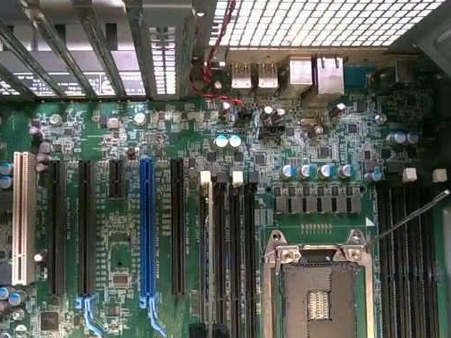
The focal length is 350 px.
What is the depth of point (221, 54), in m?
0.22
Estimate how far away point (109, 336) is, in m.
0.23
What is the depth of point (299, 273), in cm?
23.9
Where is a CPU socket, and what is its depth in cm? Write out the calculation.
Pixel: (315, 303)
Opposite edges: (262, 301), (372, 300)
Apparent span = √((372 - 262)² + (301 - 300)²) = 110 px
True span ≈ 7.7 cm
Distance = focal length × true span / apparent span = 350 × 7.7 / 110 = 24.5 cm
